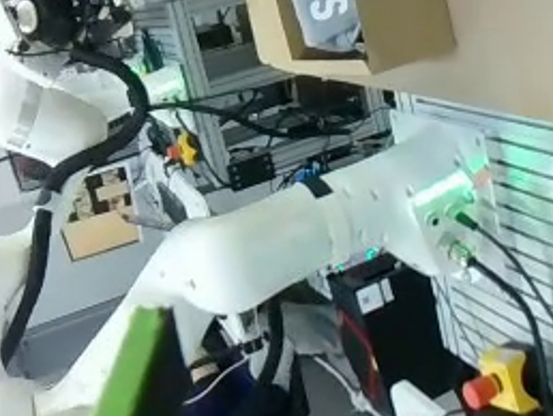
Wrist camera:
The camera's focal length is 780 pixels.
Am I right that the spot at (363, 101) is closer to the camera than the spot at (466, 266), or not? True or false?
Answer:
False.
What distance separates the spot at (382, 112) from the camera? A rough figure will do. Spell it out.
Answer:
Two hundred sixty-seven centimetres.
Please tell me the depth of the spot at (410, 324) as seen from the camera. A rough figure will do. Spell it out.
Answer:
Two hundred forty-one centimetres.
Give the depth of the spot at (423, 245) relative to the camera. A rough figure will do. Spell it out.
Answer:
Ninety-five centimetres.
Does the spot at (386, 273) appear deeper in the image than the spot at (472, 179)? True or false?
Answer:
True.
